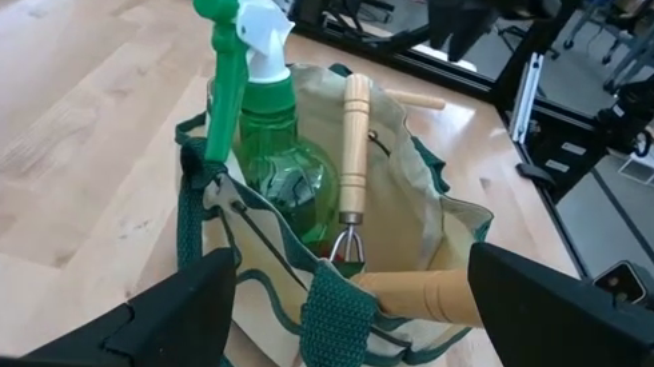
In terms of distance to the camera, between the surface at (611, 250) and the surface at (306, 67) the larger belongs to the surface at (611, 250).
The Euclidean distance from the surface at (609, 196) to the surface at (306, 67) measures 304.2 centimeters.
Checking the surface at (482, 275) against the surface at (609, 196), the one with less depth is the surface at (482, 275).
Measured from the camera, the surface at (204, 70) is 52.2 centimeters away.
Comparing how far the surface at (216, 267) and the surface at (218, 198) are from the camera, the farther is the surface at (218, 198).
